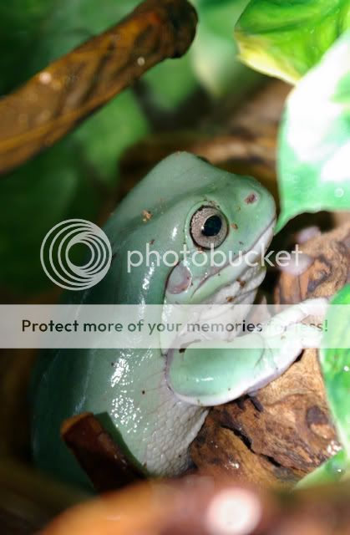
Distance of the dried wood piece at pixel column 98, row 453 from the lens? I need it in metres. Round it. 0.25m.
